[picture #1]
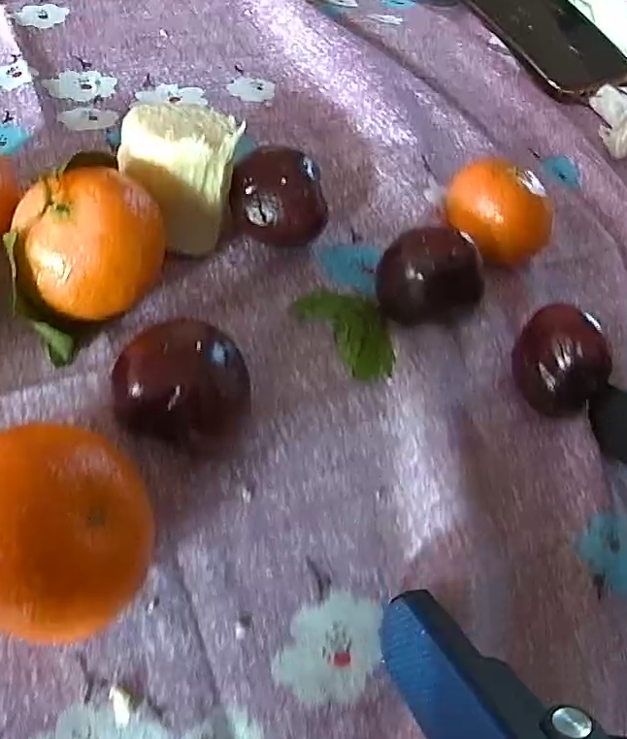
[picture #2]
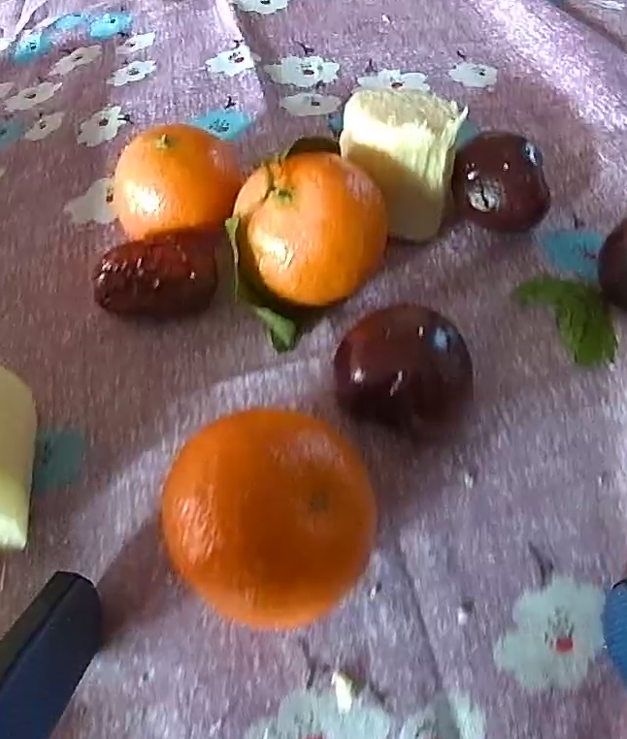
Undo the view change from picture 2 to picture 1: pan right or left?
Left.

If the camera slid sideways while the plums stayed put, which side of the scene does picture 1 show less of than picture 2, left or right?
Left.

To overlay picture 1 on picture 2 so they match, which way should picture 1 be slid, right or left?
Right.

